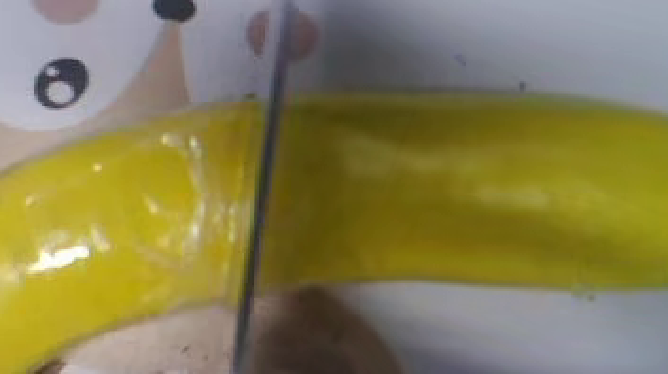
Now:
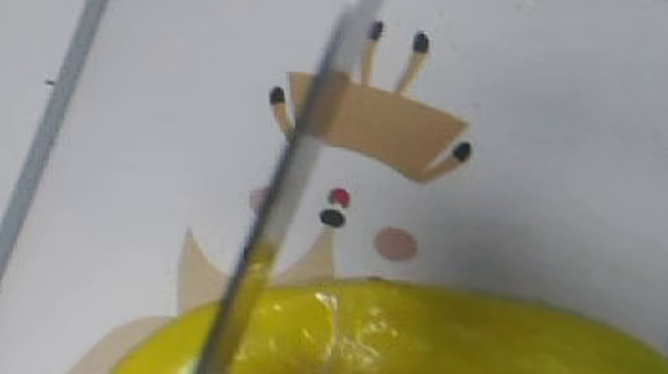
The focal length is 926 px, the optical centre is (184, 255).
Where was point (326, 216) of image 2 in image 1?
[163, 4]
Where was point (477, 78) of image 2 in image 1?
out of view
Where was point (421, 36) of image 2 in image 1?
out of view
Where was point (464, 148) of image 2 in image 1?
out of view
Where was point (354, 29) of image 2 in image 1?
out of view
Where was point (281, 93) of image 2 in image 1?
out of view
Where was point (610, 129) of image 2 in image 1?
out of view
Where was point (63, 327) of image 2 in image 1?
out of view
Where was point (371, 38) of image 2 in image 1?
out of view
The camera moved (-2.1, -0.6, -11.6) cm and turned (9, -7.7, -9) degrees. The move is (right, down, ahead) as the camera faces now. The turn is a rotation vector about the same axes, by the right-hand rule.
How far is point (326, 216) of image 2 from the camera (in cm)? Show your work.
Match in image 1: (163, 4)
Lens distortion: small
Without the rotation = (163, 4) rotated by (-9, 7.7, 9) degrees = (314, 163)
Disparity in y = 163 - 216 = -53 px
Pixels from centre = 163 - 255 = -92 px
Depth = (focal length * move down - pixels from centre * move ahead) / disparity = (926 * (-0.6) - (-92) * (-11.6)) / (-53) = (-555.6 - 1067.2) / (-53) = -1622.8 / (-53) = 30.6 cm
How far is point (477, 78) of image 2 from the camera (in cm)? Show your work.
Match in image 1: out of view, so can't triangulate
Depth ~ 30.4 cm
